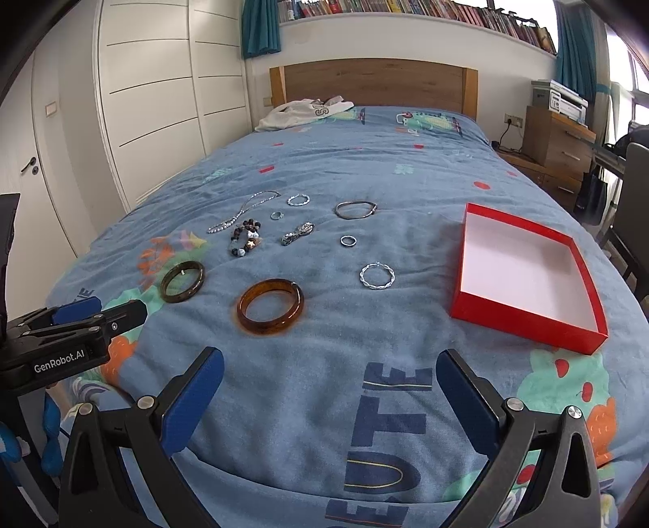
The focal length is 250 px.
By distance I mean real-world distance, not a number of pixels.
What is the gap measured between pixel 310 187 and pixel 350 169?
0.137 metres

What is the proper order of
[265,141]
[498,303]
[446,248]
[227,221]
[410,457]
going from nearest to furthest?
[410,457]
[498,303]
[446,248]
[227,221]
[265,141]

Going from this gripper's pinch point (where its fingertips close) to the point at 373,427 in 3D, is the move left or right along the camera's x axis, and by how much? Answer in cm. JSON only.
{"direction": "right", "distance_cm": 3.3}

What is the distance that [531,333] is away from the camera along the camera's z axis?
0.616 ft

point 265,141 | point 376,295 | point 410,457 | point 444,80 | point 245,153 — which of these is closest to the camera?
point 410,457

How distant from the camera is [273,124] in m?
1.300

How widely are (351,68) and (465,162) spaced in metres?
1.353

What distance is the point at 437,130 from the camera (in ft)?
3.608

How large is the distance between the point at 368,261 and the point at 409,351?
0.414ft

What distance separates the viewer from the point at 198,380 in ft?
0.265

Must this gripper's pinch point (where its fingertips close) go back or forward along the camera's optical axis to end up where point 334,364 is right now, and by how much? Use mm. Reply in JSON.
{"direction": "forward", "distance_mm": 80}

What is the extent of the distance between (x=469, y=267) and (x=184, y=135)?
1.608 metres

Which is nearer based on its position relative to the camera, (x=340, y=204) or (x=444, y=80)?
(x=340, y=204)

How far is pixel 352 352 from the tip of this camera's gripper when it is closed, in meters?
0.094

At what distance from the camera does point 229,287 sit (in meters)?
0.292

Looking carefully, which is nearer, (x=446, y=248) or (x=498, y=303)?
(x=498, y=303)

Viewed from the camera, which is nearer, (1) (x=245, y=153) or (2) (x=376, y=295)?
(2) (x=376, y=295)

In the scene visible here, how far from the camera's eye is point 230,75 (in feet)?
4.440

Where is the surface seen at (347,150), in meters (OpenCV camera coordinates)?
(0.055, -0.392, 0.707)

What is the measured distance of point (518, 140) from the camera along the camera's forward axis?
1337 millimetres

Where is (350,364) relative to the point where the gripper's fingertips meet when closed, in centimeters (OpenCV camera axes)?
(1.7, 3.9, 7.9)

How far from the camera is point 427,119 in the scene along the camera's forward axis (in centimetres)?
114.1

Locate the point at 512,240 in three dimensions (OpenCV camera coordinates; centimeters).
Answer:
(29.0, -5.9, 31.8)

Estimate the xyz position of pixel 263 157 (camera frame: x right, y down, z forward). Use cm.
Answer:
(-21.6, -38.9, 73.0)

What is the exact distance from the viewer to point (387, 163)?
1.979ft

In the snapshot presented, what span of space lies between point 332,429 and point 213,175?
72.5cm

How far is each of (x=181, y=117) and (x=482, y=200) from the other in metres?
1.575
